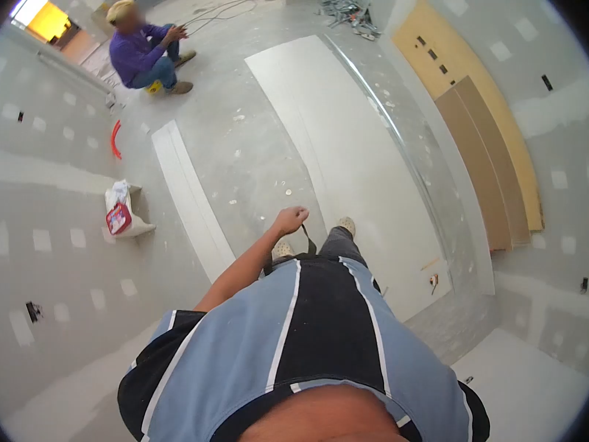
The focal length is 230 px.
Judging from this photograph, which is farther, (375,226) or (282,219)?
(375,226)

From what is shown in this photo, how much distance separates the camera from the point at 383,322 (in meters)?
0.255

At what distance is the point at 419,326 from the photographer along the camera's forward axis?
120.5cm

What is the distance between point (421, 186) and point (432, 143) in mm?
350

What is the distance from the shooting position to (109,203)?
1079 millimetres

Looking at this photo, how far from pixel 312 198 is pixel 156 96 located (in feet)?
4.856

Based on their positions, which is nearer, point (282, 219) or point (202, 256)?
point (282, 219)

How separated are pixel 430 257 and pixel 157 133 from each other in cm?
218.2

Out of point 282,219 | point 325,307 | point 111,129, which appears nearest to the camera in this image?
point 325,307

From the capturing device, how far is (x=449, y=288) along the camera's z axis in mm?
1344

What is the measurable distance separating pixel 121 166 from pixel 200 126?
0.716 m

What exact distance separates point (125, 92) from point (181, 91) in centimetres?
63.1

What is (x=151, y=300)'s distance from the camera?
1.272 m

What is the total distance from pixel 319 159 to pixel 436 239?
994mm

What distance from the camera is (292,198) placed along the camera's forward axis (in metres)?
1.416

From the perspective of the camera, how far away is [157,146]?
55.17 inches

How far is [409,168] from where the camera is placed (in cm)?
139.6

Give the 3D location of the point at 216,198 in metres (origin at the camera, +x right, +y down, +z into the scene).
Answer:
(-0.501, -0.149, 1.395)

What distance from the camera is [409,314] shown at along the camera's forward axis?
4.315 ft

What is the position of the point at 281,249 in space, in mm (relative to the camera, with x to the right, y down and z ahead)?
(-76, 169, 1365)

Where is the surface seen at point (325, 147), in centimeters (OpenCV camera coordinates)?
(20.2, -47.7, 140.8)

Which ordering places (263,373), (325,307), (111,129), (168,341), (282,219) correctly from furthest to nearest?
(111,129), (282,219), (325,307), (168,341), (263,373)

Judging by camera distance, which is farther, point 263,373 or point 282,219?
point 282,219
